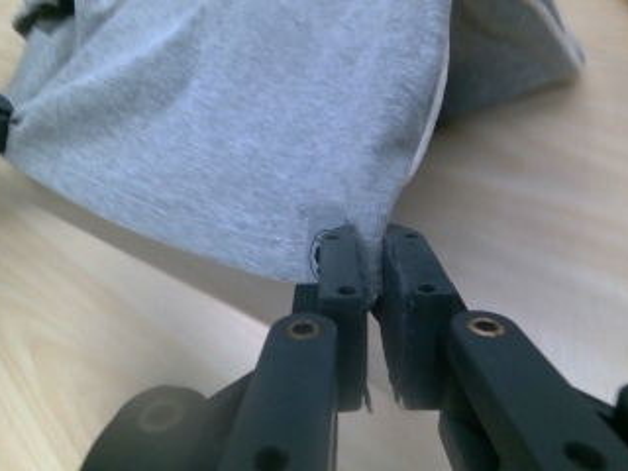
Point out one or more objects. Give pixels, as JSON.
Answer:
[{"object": "cloth", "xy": [230, 126]}]

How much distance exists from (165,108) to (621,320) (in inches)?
7.71

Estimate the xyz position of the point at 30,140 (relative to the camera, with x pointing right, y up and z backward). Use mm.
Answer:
(-138, 47, -213)

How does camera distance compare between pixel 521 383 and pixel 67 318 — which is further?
pixel 67 318

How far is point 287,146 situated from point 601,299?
0.401 ft

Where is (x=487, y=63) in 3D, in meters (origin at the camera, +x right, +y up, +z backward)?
(0.073, 0.072, -0.174)

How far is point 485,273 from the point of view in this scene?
0.505 ft

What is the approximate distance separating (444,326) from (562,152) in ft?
0.435

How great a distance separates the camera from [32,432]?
17.0cm

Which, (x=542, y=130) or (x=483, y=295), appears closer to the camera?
(x=483, y=295)

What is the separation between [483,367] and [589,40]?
0.678 ft

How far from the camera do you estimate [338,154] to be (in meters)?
0.137

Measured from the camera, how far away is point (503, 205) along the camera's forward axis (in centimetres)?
16.6

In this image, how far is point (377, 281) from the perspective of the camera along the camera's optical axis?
100 mm

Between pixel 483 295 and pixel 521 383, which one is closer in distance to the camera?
pixel 521 383

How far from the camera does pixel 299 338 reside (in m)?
0.069

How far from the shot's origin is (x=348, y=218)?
0.393 feet

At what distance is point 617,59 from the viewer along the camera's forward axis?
0.186 meters
